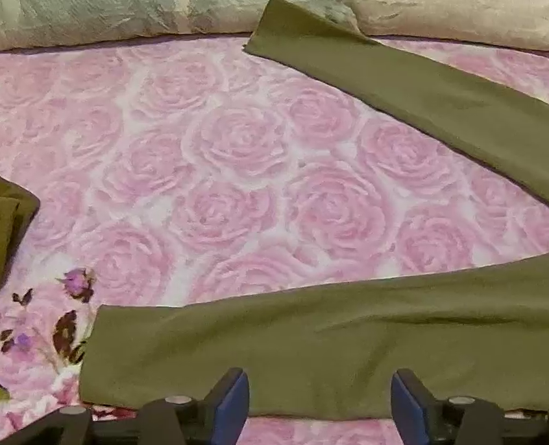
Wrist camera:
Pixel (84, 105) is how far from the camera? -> 0.688 m
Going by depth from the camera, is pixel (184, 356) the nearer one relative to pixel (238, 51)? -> yes
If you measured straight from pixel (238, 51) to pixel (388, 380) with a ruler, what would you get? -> 0.537 m
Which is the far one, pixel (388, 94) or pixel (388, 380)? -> pixel (388, 94)
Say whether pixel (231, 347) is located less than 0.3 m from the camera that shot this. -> no
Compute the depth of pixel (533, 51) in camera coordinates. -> 0.703 m
